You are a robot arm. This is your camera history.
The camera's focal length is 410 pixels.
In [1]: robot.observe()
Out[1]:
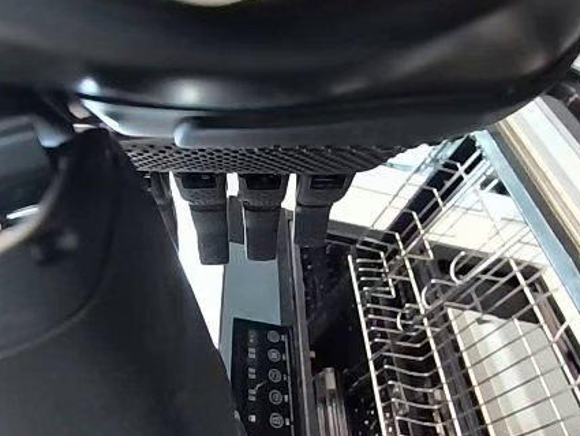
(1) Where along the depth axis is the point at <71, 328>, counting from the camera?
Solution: 5.0 centimetres
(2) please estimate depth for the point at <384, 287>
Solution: 58.5 centimetres
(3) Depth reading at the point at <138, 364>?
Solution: 5.9 centimetres
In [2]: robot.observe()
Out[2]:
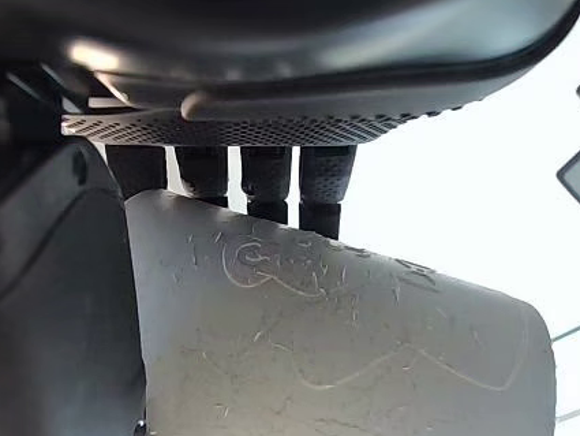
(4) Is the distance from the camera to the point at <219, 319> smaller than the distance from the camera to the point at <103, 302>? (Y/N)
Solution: N
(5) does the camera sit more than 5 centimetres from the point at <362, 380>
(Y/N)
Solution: Y
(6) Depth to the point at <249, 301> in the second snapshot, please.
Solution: 9.7 centimetres
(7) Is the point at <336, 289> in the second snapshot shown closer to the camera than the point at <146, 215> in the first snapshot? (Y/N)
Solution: N
